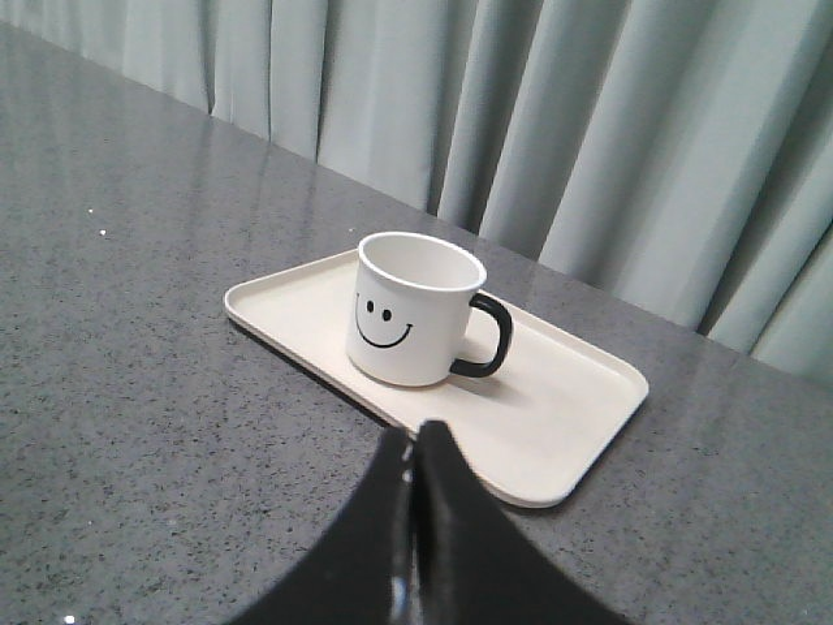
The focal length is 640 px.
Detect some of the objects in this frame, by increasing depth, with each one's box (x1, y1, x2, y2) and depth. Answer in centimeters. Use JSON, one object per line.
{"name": "white smiley face mug", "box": [346, 232, 513, 387], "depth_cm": 41.8}
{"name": "beige tray", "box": [225, 250, 648, 508], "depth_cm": 45.0}
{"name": "light gray curtain", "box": [0, 0, 833, 387], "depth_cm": 64.6}

